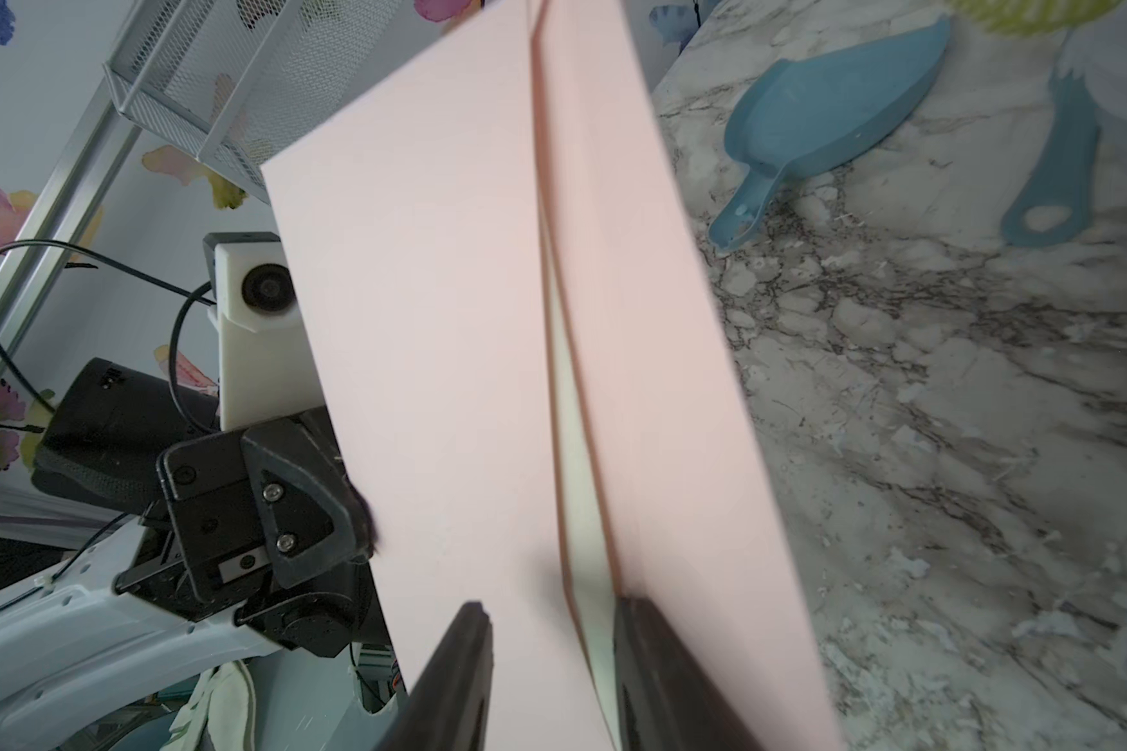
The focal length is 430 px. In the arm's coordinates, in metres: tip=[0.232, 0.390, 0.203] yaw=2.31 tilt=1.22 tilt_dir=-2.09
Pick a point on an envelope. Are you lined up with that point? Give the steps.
Envelope: pixel (527, 371)
Going straight down, the gripper lands at: (796, 687)
Gap right in the image ≈ 0.023 m (measured parallel to the ground, though from here the point appears left of the landing spot)
Gap up in the image ≈ 0.036 m
Image right, in the arm's axes = (cos(yaw), sin(yaw)) = (cos(2.31), sin(2.31)) = (-0.674, 0.739)
Image up, in the arm's axes = (-sin(yaw), cos(yaw)) = (-0.739, -0.674)
Move = gap right · image right + gap up · image up = 0.023 · (-0.674, 0.739) + 0.036 · (-0.739, -0.674) = (-0.042, -0.007) m
Goal = tip + move = (0.232, 0.390) + (-0.042, -0.007) = (0.190, 0.383) m
Length of the move = √((-0.042)² + (-0.007)²) = 0.043 m
Lined up (within 0.02 m)? 0.043 ≥ 0.02, so no
